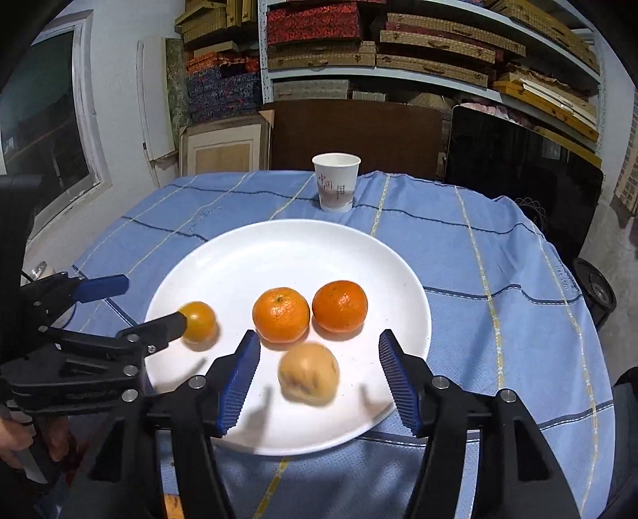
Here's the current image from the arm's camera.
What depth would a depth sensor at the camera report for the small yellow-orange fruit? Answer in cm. 17.9 cm from the camera.
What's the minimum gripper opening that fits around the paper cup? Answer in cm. It measures about 6.2 cm.
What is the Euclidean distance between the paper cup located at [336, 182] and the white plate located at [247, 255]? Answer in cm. About 16.8 cm apart.
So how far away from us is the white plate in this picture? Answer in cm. I'd estimate 27.9 cm.
